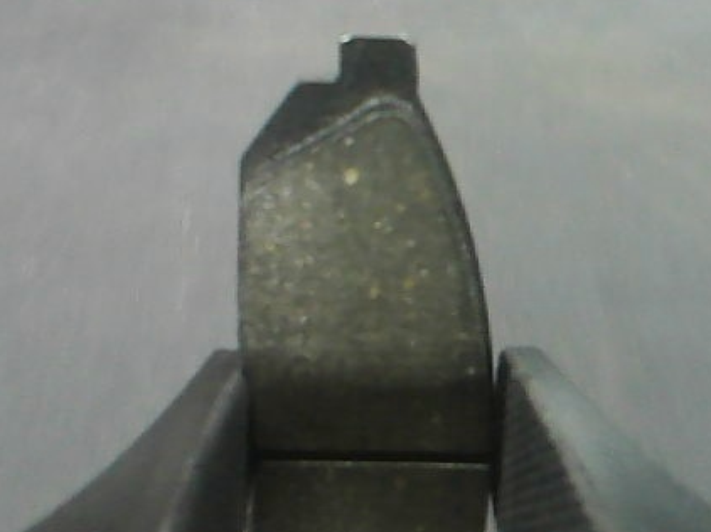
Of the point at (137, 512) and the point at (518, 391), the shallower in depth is the point at (137, 512).
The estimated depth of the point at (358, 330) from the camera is 4.6 in.
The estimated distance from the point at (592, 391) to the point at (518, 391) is 9.2 in.
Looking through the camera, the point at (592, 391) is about 13.0 in away.
